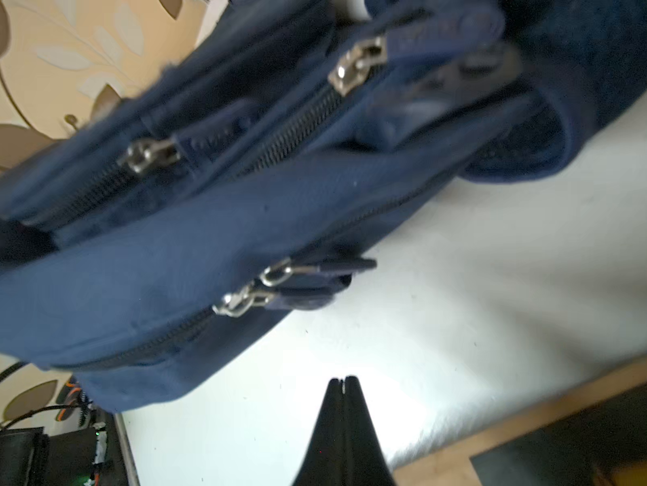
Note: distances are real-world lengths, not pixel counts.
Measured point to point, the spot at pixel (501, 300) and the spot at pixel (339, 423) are 10.1 cm apart.
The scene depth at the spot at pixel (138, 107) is 9.5 cm.
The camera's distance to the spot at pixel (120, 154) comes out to 9.5 cm.
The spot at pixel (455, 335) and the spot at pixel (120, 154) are 16.2 cm apart.
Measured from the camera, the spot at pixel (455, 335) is 13.9 cm away.
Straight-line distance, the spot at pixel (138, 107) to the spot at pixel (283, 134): 4.9 cm.
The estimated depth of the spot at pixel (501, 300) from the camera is 12.8 cm.
